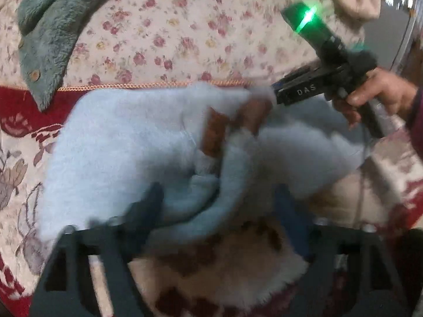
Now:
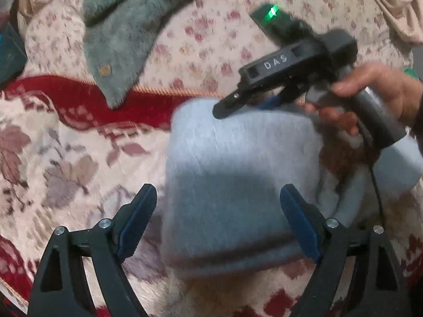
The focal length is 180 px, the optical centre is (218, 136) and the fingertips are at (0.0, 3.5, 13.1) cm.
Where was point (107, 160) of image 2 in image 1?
[34, 161]
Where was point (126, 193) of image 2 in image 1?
[42, 188]
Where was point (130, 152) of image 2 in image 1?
[49, 151]
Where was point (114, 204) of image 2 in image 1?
[34, 200]
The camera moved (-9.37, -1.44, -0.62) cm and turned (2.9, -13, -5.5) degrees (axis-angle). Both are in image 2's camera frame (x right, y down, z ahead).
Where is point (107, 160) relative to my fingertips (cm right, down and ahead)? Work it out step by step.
Same point in image 1: (34, 161)
Lens distortion: too large to triangulate
Estimated depth ≈ 25.7 cm
Right of the camera ≈ -18.6 cm
Down from the camera ≈ 4.0 cm
From the fingertips = (right, down, depth) - fingertips = (-18.6, 4.0, 25.7) - (0.0, 3.5, 13.1) = (-18.6, 0.5, 12.6) cm
Between the fingers? no
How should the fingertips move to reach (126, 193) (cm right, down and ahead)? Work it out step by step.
Same point in image 1: (42, 188)
Lens distortion: too large to triangulate
Estimated depth ≈ 20.8 cm
Right of the camera ≈ -12.3 cm
Down from the camera ≈ 7.5 cm
From the fingertips = (right, down, depth) - fingertips = (-12.3, 7.5, 20.8) - (0.0, 3.5, 13.1) = (-12.3, 4.0, 7.7) cm
Between the fingers? no
